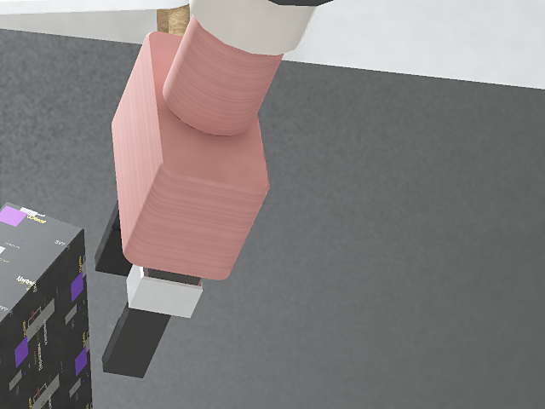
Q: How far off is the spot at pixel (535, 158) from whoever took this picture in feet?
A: 5.6 ft
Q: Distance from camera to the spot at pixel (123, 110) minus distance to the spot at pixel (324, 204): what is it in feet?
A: -2.2 ft
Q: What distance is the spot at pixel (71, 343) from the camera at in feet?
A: 4.4 ft
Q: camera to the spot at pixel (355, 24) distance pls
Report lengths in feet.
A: 11.2 ft
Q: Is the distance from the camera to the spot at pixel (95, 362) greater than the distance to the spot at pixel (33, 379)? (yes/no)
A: yes
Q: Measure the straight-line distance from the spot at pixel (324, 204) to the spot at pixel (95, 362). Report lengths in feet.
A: 0.8 ft
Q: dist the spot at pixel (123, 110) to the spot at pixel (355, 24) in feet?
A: 8.0 ft
